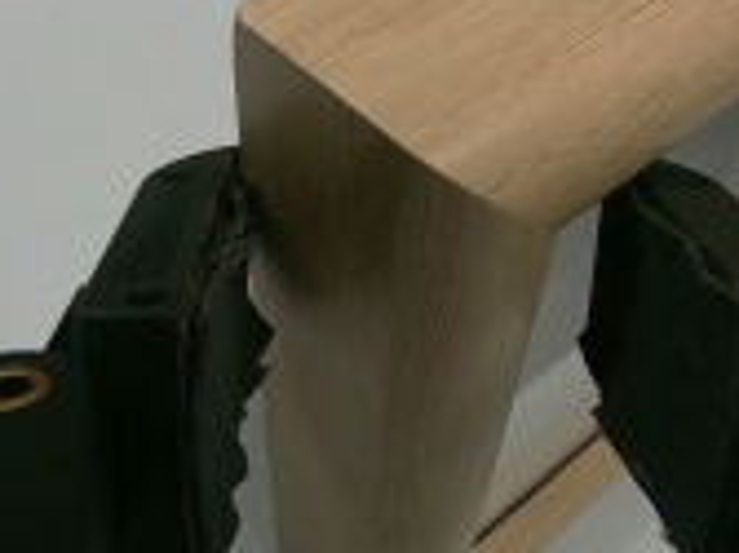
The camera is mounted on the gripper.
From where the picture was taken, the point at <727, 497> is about 7.6 cm away.
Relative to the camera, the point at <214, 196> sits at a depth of 9.0 cm.
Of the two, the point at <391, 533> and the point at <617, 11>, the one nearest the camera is the point at <617, 11>.
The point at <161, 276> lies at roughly 7.7 cm from the camera.
